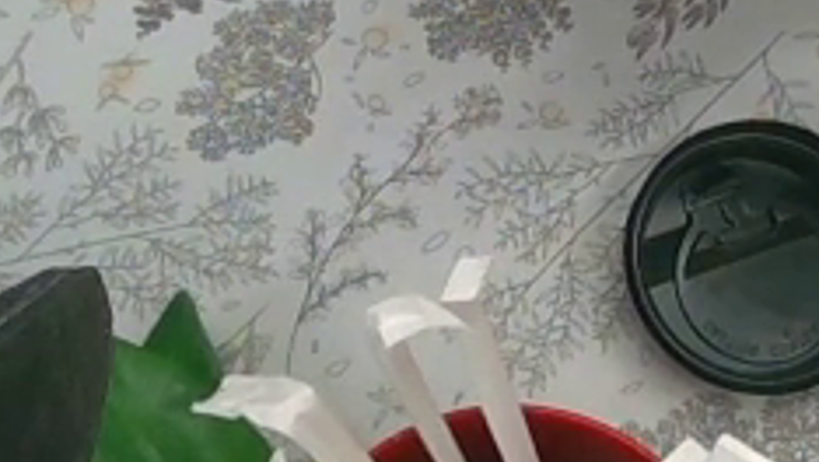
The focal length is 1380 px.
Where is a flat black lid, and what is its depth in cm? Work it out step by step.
Position in the image: (764, 253)
Edge pixels: (761, 120), (761, 393)
Span in pixels = 393 - 120 = 273 px
True span ≈ 9.2 cm
Distance = focal length * true span / span in pixels = 1380 * 9.2 / 273 = 46.5 cm
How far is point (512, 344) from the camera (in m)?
0.480
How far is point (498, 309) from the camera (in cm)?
48.4
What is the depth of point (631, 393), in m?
0.473
